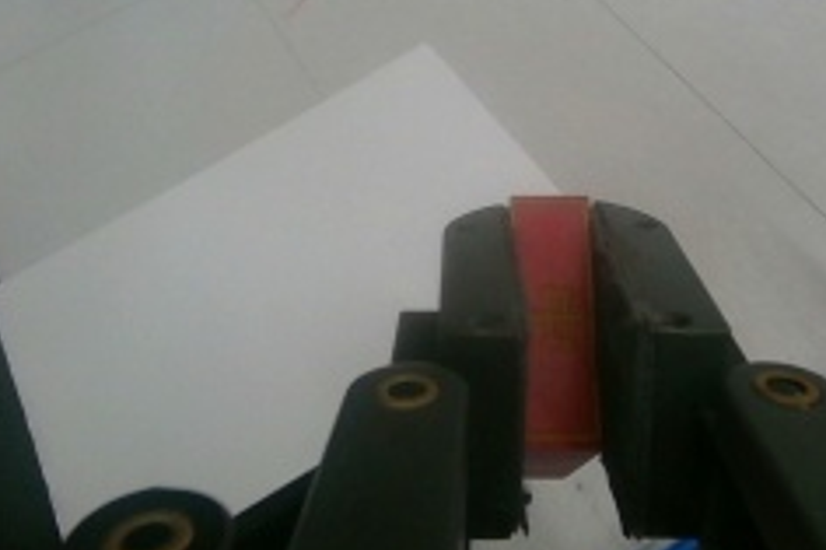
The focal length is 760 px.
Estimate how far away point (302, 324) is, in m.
0.196
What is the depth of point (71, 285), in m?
0.210
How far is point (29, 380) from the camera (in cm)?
19.7
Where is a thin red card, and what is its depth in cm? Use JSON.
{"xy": [554, 334], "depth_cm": 9.7}
